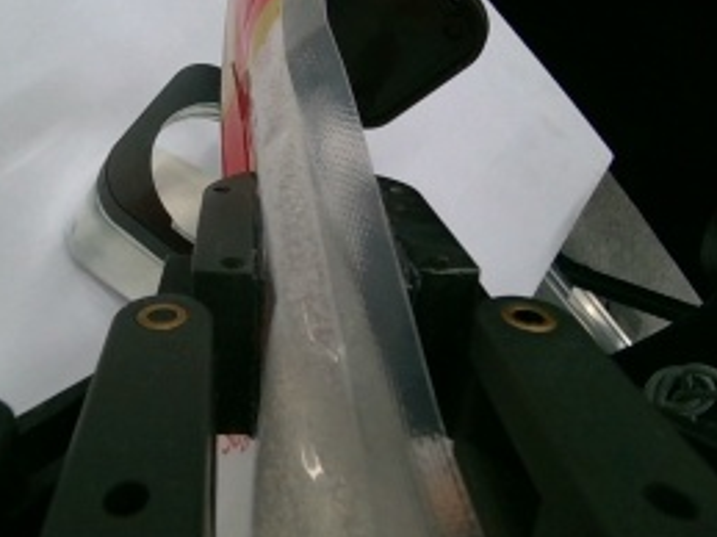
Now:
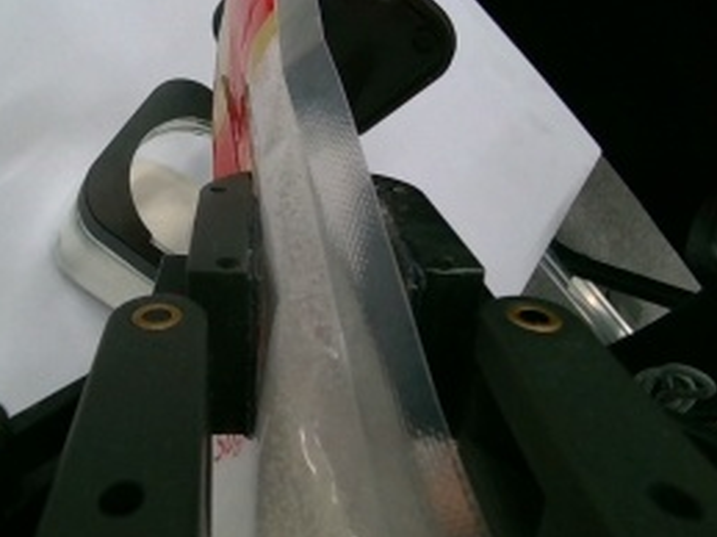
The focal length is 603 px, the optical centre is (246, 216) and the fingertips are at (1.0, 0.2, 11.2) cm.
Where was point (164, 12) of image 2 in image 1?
out of view
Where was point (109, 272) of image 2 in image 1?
[127, 259]
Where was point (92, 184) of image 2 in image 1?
[113, 166]
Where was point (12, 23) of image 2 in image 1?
[29, 7]
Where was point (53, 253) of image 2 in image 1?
[67, 241]
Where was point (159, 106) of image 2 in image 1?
[179, 91]
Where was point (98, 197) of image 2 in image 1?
[119, 180]
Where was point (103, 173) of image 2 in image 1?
[124, 156]
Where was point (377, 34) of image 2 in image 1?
[406, 19]
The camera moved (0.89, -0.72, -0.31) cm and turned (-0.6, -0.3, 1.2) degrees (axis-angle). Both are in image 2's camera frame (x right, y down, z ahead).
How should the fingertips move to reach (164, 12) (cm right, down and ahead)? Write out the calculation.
Match in image 1: out of view, so can't triangulate
Estimated depth ≈ 33.8 cm
Right of the camera = (x - centre x) × depth / focal length = (164 - 246) × 33.8 / 603 = -4.6 cm
Down from the camera = (y - centre y) × depth / focal length = (12 - 216) × 33.8 / 603 = -11.4 cm
From the fingertips = (right, down, depth) - fingertips = (-4.6, -11.4, 33.8) - (1.0, 0.2, 11.2) = (-5.6, -11.6, 22.6) cm
Between the fingers? no
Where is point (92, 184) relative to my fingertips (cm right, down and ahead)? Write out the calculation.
Match in image 1: (113, 166)
Lens distortion: small
Without the rotation = (113, 166) rotated by (0.6, 0.3, -1.2) degrees = (115, 162)
Disparity in x = 115 - 92 = 23 px
Pixels from centre = 115 - 246 = -131 px
Depth = (focal length × move right - pixels from centre × move ahead) / disparity = (603 × 0.89 - (-131) × (-0.31)) / 23 = (536.67 - 40.61) / 23 = 496.06 / 23 = 21.6 cm
Right of the camera = (x - centre x) × depth / focal length = (92 - 246) × 21.6 / 603 = -5.5 cm
Down from the camera = (y - centre y) × depth / focal length = (184 - 216) × 21.6 / 603 = -1.1 cm
From the fingertips = (right, down, depth) - fingertips = (-5.5, -1.1, 21.6) - (1.0, 0.2, 11.2) = (-6.5, -1.3, 10.4) cm
Between the fingers? no
